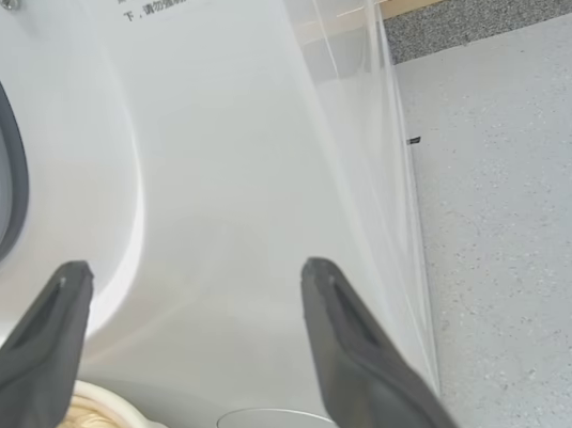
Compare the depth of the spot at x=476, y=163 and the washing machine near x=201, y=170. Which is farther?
spot at x=476, y=163
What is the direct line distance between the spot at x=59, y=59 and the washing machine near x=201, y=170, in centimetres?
7.8
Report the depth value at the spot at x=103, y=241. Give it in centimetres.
30.0
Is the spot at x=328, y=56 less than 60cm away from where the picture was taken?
yes
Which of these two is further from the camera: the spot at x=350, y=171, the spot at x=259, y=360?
spot at x=259, y=360
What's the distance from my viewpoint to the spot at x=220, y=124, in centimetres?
20.8
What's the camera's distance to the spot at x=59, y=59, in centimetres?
21.2
